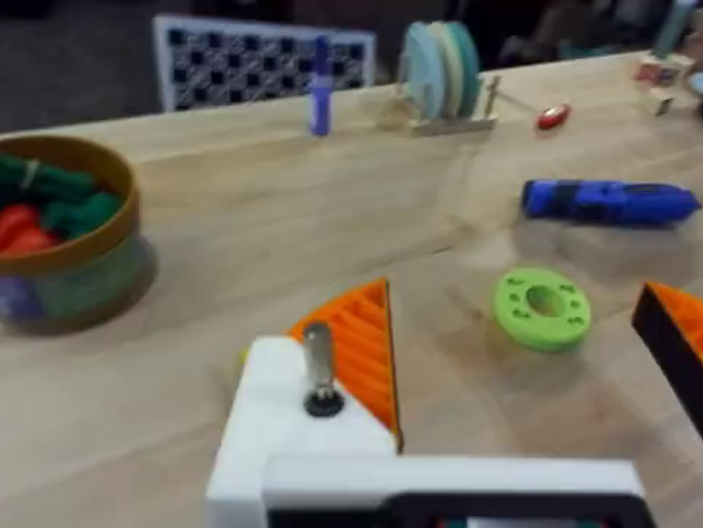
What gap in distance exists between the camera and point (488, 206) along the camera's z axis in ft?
1.964

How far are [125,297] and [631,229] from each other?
0.532 meters

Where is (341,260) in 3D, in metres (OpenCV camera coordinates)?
(-0.009, -0.003, 0.519)

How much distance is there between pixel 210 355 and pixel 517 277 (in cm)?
28.3

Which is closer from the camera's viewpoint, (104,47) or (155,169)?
(155,169)

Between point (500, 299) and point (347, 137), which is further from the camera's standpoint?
point (347, 137)

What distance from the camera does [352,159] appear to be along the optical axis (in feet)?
2.087

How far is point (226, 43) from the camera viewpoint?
159.4 centimetres

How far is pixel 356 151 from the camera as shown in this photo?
2.123 ft

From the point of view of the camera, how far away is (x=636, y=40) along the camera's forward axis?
101.73 inches

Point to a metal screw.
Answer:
[318, 365]

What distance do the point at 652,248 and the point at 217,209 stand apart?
0.475m

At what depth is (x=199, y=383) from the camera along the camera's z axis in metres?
0.416

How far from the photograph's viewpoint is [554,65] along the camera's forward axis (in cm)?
88.3

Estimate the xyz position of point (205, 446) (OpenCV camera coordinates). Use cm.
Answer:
(-10.2, 12.8, 38.3)

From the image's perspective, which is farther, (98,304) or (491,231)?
(491,231)

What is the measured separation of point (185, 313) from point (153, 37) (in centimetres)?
270.4

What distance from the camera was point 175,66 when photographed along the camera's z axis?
1.615m
